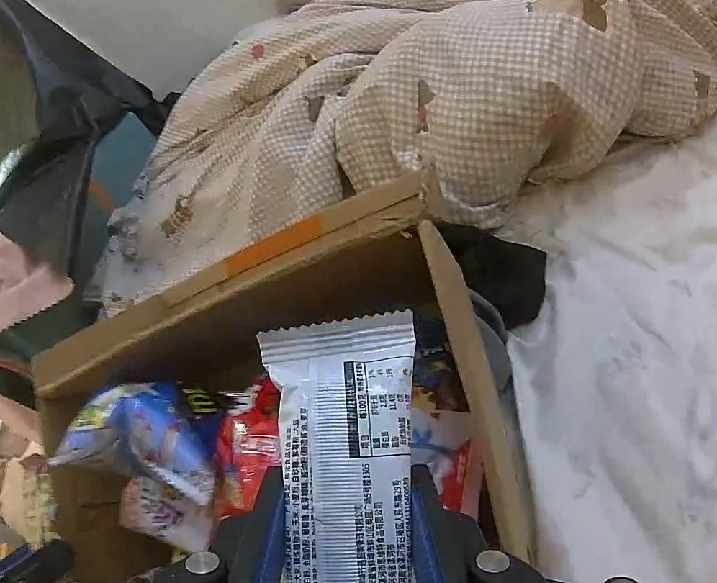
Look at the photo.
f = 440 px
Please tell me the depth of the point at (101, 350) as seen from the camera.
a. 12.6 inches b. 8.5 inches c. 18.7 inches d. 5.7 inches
a. 12.6 inches

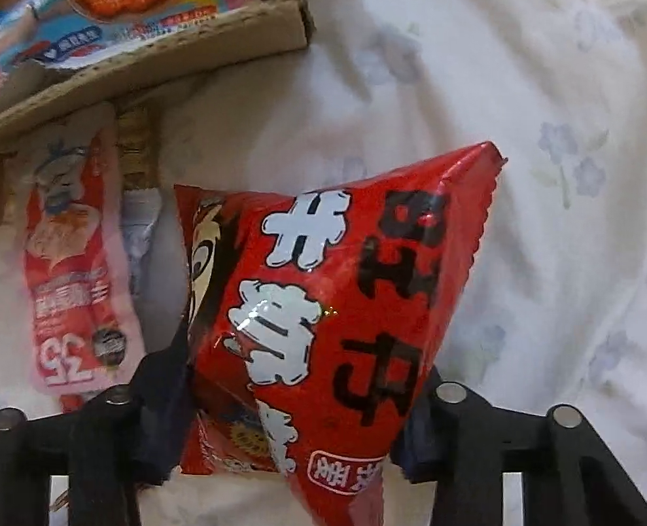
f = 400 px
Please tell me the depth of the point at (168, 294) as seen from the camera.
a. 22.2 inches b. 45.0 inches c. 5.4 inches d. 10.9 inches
c. 5.4 inches

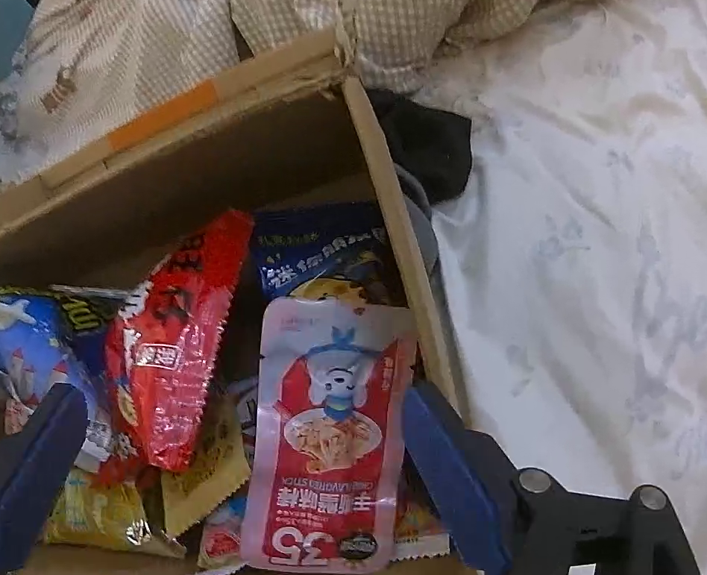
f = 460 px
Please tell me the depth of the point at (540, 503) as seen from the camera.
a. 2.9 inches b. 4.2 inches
a. 2.9 inches

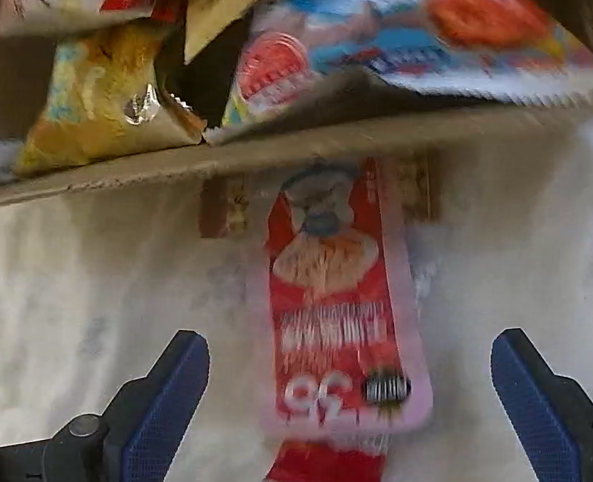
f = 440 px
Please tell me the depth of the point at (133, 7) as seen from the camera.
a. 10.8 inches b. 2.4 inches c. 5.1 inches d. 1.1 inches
c. 5.1 inches

